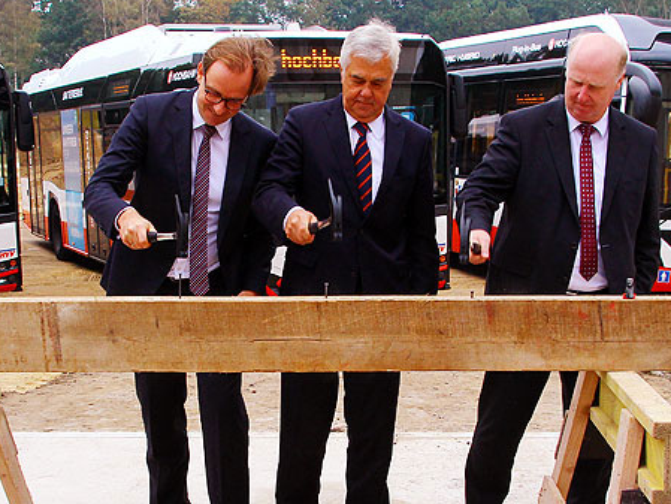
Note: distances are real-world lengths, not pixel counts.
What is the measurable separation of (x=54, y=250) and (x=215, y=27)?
27.5 feet

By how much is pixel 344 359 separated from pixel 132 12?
7659 centimetres

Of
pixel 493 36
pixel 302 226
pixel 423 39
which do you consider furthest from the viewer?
pixel 493 36

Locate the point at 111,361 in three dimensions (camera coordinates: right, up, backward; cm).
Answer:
(-63, -31, -317)

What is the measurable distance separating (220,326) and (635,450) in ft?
3.88

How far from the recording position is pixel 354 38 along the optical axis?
3831 mm

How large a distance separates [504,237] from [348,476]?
41.0 inches

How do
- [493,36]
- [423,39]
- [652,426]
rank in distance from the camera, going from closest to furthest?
[652,426] < [423,39] < [493,36]

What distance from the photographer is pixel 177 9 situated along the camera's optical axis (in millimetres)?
77688

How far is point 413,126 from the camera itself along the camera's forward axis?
408 centimetres

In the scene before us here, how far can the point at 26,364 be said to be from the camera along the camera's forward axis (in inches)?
125

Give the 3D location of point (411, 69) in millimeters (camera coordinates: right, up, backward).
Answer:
(823, 1955, -12372)

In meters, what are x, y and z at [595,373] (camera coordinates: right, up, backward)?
(0.84, -0.39, -3.63)

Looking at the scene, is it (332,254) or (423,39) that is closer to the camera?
(332,254)

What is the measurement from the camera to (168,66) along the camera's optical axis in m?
14.2

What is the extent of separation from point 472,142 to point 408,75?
5.34 meters

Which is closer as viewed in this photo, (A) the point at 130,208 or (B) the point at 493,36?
(A) the point at 130,208

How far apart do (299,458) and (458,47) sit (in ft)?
50.8

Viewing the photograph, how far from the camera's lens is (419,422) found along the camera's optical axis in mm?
7729

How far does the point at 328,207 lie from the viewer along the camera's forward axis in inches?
158

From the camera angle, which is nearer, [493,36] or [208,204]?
[208,204]

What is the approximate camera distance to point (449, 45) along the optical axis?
19.1 metres

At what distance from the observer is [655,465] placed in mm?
2973
